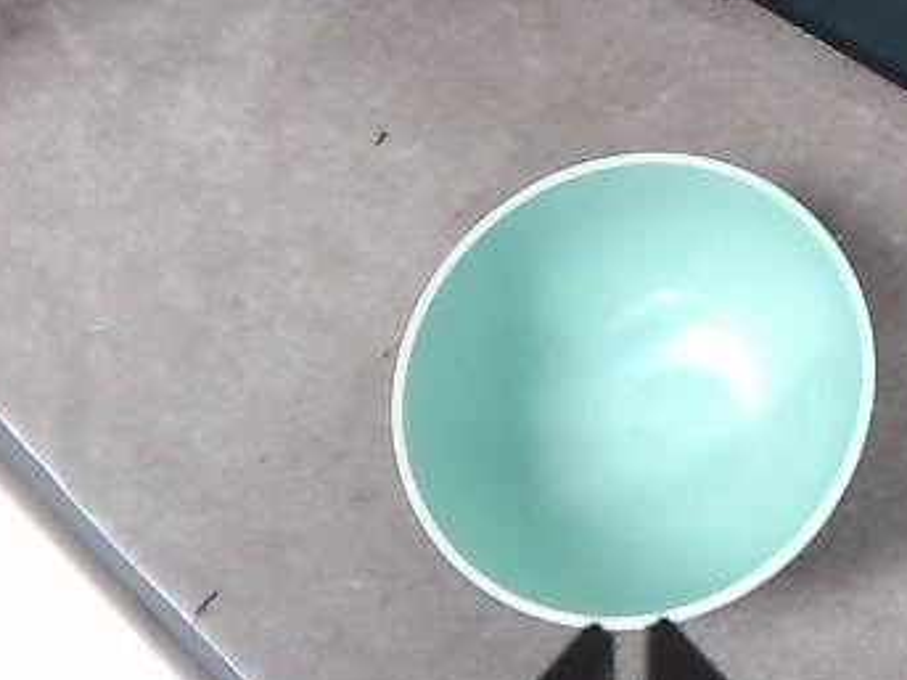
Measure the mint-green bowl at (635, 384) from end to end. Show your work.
True size ~ 12.1 cm
Edges: (395, 390), (871, 390)
Size in pixels = 871 - 395 = 476 px
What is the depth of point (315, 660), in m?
0.34
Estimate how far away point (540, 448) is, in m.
0.34
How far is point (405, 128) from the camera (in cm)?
39.4
